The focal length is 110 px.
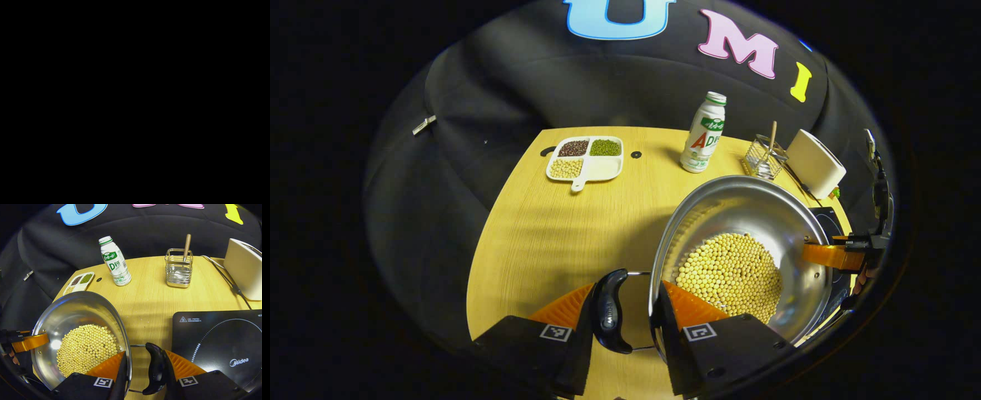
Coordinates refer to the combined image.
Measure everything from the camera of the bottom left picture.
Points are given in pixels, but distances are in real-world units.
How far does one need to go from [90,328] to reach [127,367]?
0.477 feet

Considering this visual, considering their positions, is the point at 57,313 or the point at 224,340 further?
the point at 57,313

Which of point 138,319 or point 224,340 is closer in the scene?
point 224,340

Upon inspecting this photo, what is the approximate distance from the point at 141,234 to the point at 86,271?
0.397 metres

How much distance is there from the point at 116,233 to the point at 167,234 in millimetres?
270

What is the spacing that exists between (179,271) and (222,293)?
0.159 m

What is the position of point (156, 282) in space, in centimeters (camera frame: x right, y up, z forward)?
(8.6, 7.6, 34.8)

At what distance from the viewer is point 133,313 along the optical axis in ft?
0.959

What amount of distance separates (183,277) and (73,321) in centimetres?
31.8

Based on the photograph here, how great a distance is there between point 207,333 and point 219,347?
0.135 ft

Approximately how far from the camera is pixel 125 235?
1.571ft

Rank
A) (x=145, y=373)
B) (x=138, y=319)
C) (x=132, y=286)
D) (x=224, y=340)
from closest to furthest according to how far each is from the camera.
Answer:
(x=224, y=340)
(x=145, y=373)
(x=138, y=319)
(x=132, y=286)

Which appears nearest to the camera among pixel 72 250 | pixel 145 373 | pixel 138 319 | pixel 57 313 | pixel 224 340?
pixel 224 340

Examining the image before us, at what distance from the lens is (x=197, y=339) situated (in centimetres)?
14.9

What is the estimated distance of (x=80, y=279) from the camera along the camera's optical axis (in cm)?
49.7

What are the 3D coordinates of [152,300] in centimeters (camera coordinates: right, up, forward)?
(6.2, 0.4, 30.2)

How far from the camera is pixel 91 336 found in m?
0.202

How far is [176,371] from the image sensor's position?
0.236 feet

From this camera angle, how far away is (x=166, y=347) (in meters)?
0.202

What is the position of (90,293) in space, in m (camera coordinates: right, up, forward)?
(-0.072, 0.017, 0.179)

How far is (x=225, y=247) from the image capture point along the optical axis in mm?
375

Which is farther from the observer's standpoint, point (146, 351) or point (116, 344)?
point (146, 351)

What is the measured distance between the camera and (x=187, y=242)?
9.91 inches
